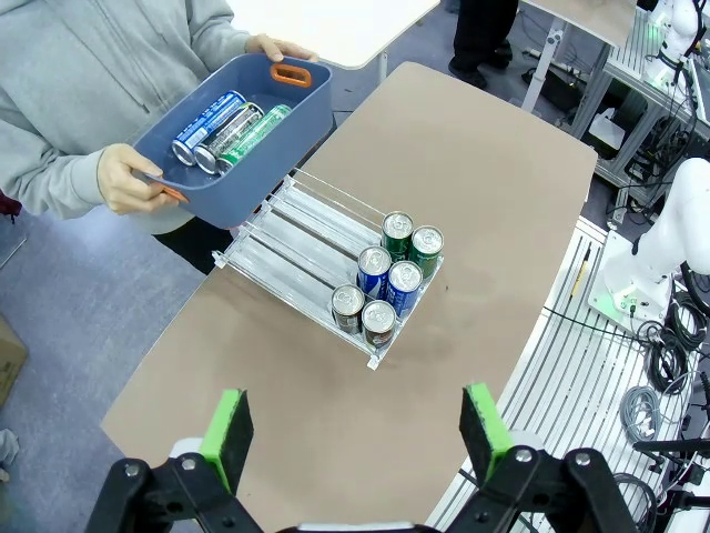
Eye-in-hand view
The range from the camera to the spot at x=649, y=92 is 1261 mm.
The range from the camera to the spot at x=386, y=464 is 618 mm.
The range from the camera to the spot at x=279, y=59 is 589 mm.
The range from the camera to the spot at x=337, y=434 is 641 mm.
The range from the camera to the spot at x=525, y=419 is 765 mm.
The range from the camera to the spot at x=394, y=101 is 952 mm.
